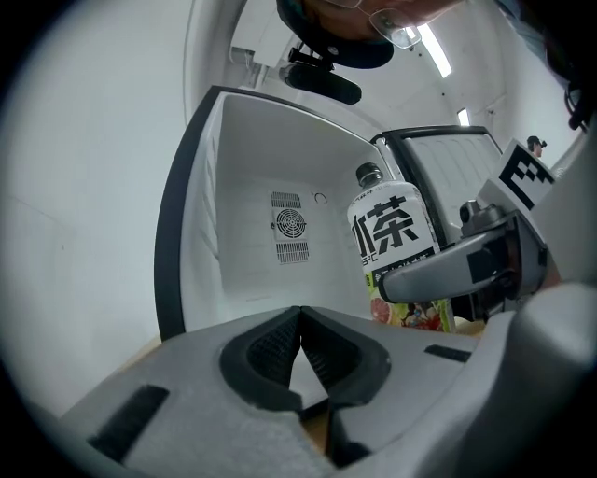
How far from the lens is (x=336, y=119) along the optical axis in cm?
248.1

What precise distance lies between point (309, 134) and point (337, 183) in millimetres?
198

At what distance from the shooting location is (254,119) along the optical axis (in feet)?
0.712

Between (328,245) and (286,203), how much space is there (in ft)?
0.549

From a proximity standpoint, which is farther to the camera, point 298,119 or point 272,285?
point 272,285

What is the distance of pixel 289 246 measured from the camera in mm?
352

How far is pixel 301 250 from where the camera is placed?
1.192 feet

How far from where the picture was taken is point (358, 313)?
37.0 cm

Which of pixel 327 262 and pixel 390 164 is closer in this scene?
pixel 390 164

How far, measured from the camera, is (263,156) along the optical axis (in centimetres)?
30.7

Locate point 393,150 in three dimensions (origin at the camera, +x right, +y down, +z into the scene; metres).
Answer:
(0.231, -0.214, 0.273)

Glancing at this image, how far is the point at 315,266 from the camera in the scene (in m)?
0.369

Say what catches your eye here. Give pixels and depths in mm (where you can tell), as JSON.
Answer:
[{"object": "bottle", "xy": [393, 239]}, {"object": "fan vent", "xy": [288, 225], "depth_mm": 363}]

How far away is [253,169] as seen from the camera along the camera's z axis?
33.1 centimetres

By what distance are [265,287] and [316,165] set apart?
0.340 metres

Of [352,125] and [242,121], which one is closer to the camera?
[242,121]

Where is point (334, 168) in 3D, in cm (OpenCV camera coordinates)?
(10.4, -20.1, 37.6)

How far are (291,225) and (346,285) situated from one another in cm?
23.7
